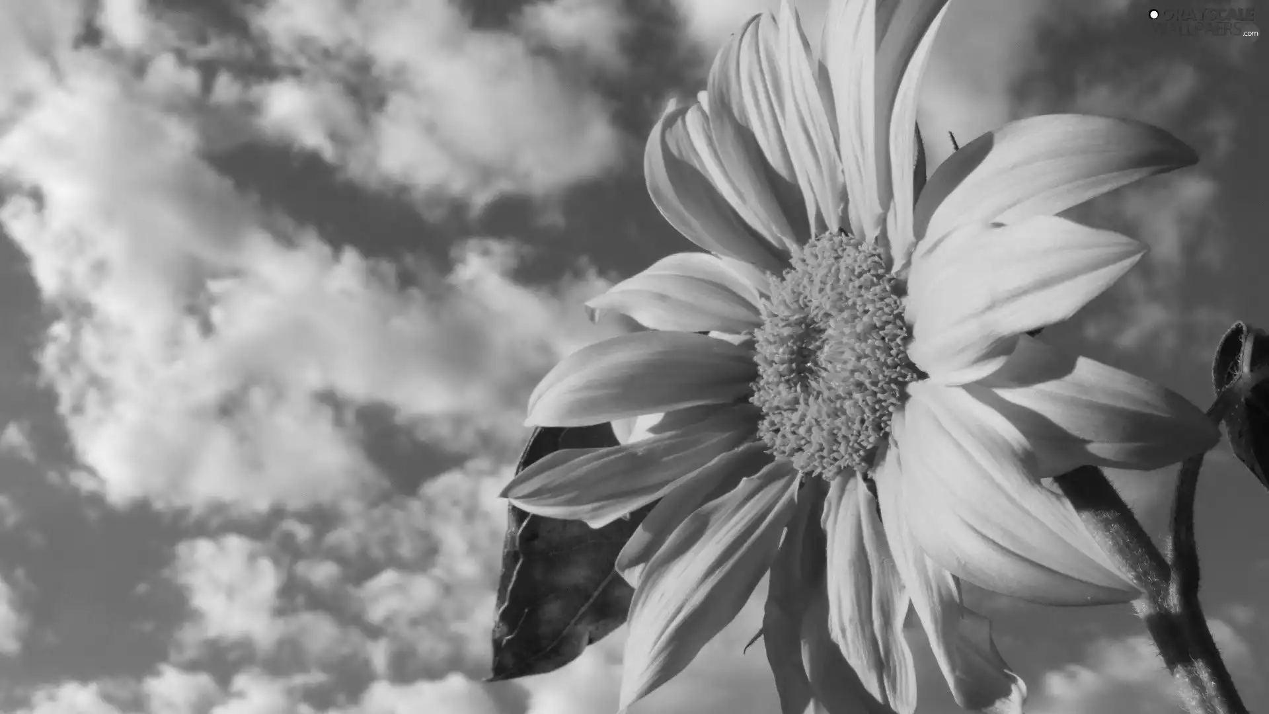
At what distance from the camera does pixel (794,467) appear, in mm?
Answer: 375 mm
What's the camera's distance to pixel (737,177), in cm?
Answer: 38.3 cm
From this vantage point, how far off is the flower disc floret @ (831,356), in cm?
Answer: 36.2 cm
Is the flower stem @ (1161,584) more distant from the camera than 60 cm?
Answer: Nope
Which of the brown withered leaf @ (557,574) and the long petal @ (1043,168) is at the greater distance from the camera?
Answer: The brown withered leaf
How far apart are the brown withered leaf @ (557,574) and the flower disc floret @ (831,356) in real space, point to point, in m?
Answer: 0.082 m
